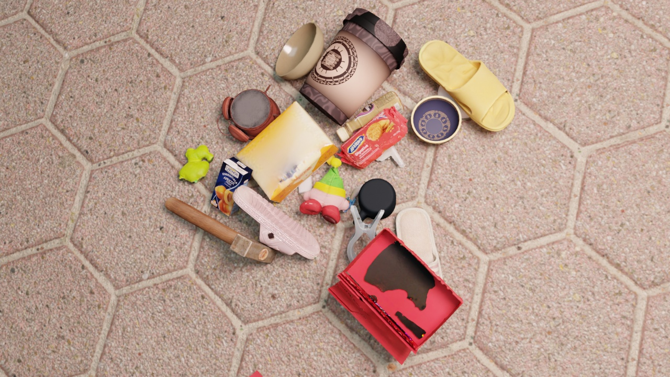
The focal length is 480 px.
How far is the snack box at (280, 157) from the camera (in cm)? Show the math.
Edges: (254, 180), (317, 124)
True size ≈ 19.8 cm
Size in pixels = sqrt((317 - 254)^2 + (180 - 124)^2) = 84 px
Distance = focal length * true size / size in pixels = 480 * 19.8 / 84 = 113.1 cm
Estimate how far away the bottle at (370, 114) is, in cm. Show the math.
Edges: (336, 132), (401, 100)
True size ≈ 17.1 cm
Size in pixels = sqrt((401 - 336)^2 + (132 - 100)^2) = 72 px
Distance = focal length * true size / size in pixels = 480 * 17.1 / 72 = 114.0 cm
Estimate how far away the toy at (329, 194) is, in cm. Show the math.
Edges: (339, 159), (301, 213)
True size ≈ 15.1 cm
Size in pixels = sqrt((339 - 301)^2 + (213 - 159)^2) = 66 px
Distance = focal length * true size / size in pixels = 480 * 15.1 / 66 = 109.8 cm
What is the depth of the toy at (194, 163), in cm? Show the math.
Edges: (203, 144), (190, 182)
True size ≈ 9.8 cm
Size in pixels = sqrt((203 - 190)^2 + (182 - 144)^2) = 40 px
Distance = focal length * true size / size in pixels = 480 * 9.8 / 40 = 117.6 cm
